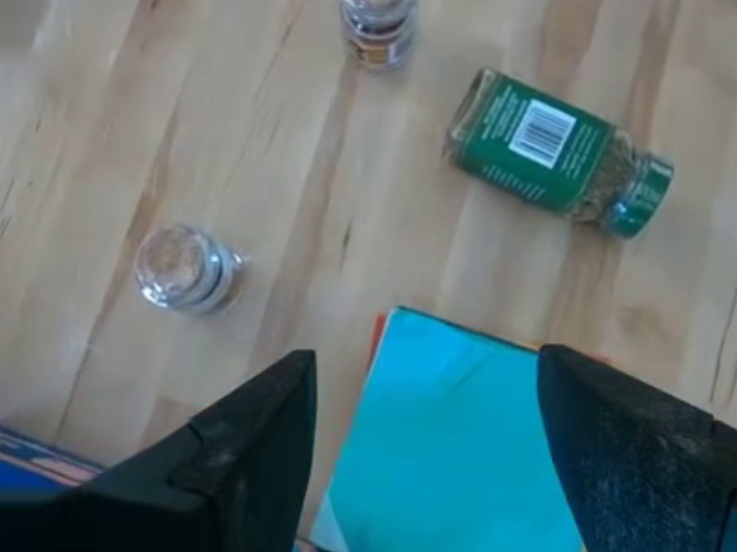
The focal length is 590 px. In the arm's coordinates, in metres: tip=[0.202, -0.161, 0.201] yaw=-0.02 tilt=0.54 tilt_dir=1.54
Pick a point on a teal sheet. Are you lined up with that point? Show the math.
Teal sheet: pixel (445, 510)
Spot straight below the gripper: (385, 380)
Offset right in the image ≈ 0.029 m
Offset up in the image ≈ -0.063 m
Image right, in the arm's axes = (cos(yaw), sin(yaw)) = (cos(-0.02), sin(-0.02)) = (1.000, -0.020)
Image up, in the arm's axes = (-sin(yaw), cos(yaw)) = (0.020, 1.000)
Move = offset right × image right + offset up × image up = 0.029 × (1.000, -0.020) + (-0.063) × (0.020, 1.000) = (0.028, -0.064) m
Target = tip + move = (0.202, -0.161) + (0.028, -0.064) = (0.230, -0.225) m
Distance to move = √(0.028² + (-0.064)²) = 0.070 m
Lined up (within 0.02 m)? 0.070 ≥ 0.02, so no
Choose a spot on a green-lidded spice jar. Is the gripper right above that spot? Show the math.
Green-lidded spice jar: pixel (531, 143)
Spot straight below the gripper: (385, 380)
Offset right in the image ≈ 0.071 m
Offset up in the image ≈ 0.112 m
Image right, in the arm's axes = (cos(yaw), sin(yaw)) = (cos(-0.02), sin(-0.02)) = (1.000, -0.020)
Image up, in the arm's axes = (-sin(yaw), cos(yaw)) = (0.020, 1.000)
Move = offset right × image right + offset up × image up = 0.071 × (1.000, -0.020) + 0.112 × (0.020, 1.000) = (0.073, 0.111) m
Target = tip + move = (0.202, -0.161) + (0.073, 0.111) = (0.275, -0.050) m
Distance to move = √(0.073² + 0.111²) = 0.133 m
Lined up (within 0.02 m)? 0.133 ≥ 0.02, so no
